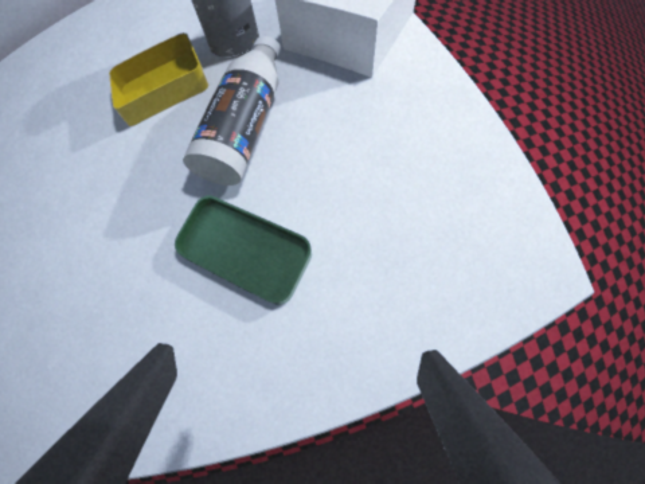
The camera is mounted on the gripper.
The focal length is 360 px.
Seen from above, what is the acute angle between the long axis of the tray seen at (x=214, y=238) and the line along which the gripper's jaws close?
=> 25°
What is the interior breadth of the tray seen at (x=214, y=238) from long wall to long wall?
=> 6 centimeters
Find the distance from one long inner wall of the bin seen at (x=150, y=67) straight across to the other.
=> 8 centimeters
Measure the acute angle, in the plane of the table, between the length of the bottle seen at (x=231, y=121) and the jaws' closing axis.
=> 76°
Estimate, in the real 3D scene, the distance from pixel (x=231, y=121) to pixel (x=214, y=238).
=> 11 centimeters
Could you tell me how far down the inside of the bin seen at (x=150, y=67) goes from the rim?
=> 4 centimeters
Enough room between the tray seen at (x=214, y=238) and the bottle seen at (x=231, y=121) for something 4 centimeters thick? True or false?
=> False
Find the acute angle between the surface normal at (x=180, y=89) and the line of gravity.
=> 90°
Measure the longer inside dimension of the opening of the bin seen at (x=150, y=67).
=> 11 centimeters
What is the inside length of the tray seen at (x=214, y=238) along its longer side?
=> 11 centimeters
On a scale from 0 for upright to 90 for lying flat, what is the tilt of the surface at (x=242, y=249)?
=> 90°
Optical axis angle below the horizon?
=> 72°
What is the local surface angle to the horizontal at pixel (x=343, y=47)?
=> 90°
